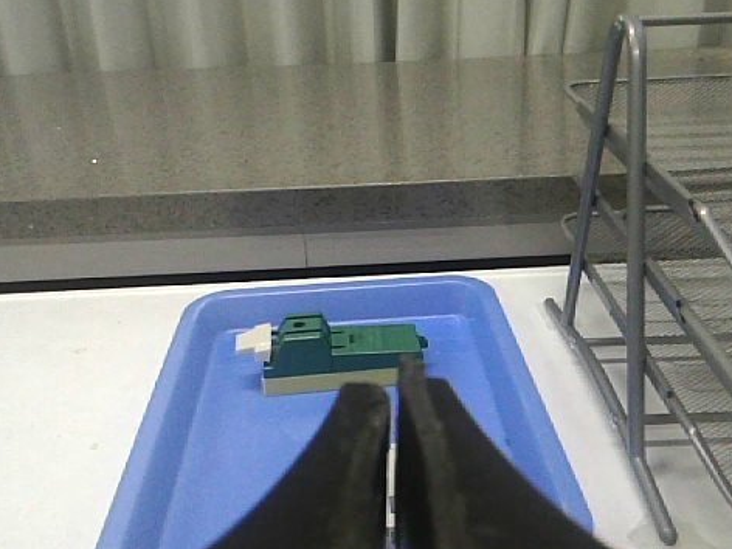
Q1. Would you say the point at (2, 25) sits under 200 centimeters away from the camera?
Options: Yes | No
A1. Yes

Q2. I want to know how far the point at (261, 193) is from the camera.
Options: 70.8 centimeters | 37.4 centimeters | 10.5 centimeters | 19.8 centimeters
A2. 70.8 centimeters

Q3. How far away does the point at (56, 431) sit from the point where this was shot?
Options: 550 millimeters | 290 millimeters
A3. 550 millimeters

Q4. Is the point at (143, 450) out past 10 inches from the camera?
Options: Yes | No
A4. Yes

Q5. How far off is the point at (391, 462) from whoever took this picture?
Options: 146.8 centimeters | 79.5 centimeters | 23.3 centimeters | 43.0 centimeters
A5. 43.0 centimeters

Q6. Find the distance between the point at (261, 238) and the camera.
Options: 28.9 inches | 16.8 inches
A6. 28.9 inches

